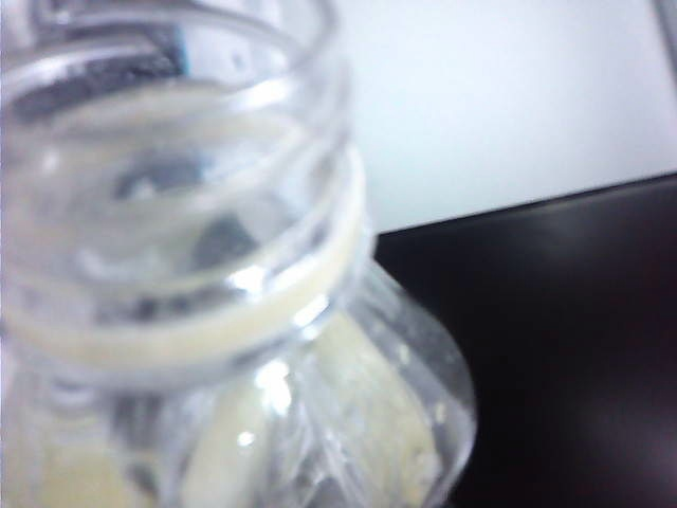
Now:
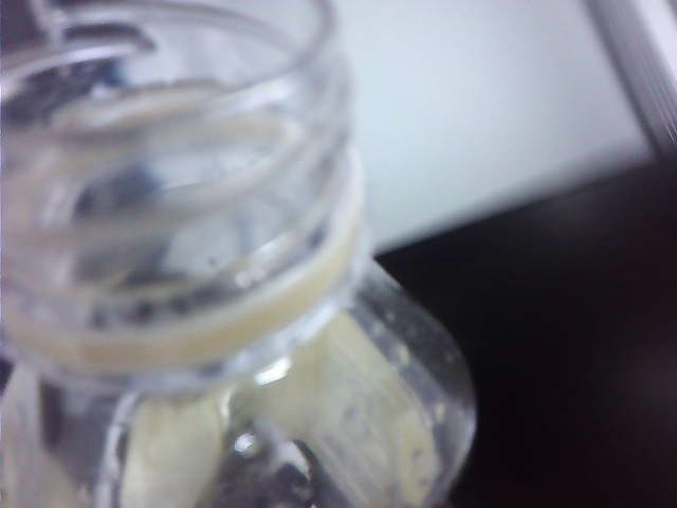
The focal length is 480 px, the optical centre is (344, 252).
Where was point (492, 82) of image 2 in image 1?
[573, 90]
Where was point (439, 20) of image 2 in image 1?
[533, 20]
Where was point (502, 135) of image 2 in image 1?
[572, 144]
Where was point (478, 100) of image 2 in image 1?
[556, 104]
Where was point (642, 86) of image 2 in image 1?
out of view
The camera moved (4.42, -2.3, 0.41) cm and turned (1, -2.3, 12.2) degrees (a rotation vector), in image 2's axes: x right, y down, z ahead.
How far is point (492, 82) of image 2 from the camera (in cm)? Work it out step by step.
Match in image 1: (573, 90)
Lens distortion: small
Without the rotation = (573, 90) rotated by (-1, 2.3, -12.2) degrees = (556, 49)
Parallax in x = 556 - 492 = 64 px
Pixels from centre = 556 - 344 = 212 px
Depth = (focal length × move right - pixels from centre × move ahead) / parallax = (480 × 4.42 - 212 × 0.41) / 64 = (2121.6 - 86.92) / 64 = 2034.68 / 64 = 31.8 cm
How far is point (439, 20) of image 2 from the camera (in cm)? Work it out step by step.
Match in image 1: (533, 20)
Lens distortion: small
Without the rotation = (533, 20) rotated by (-1, 2.3, -12.2) degrees = (501, -10)
Parallax in x = 501 - 439 = 62 px
Pixels from centre = 501 - 344 = 157 px
Depth = (focal length × move right - pixels from centre × move ahead) / parallax = (480 × 4.42 - 157 × 0.41) / 62 = (2121.6 - 64.37) / 62 = 2057.23 / 62 = 33.2 cm
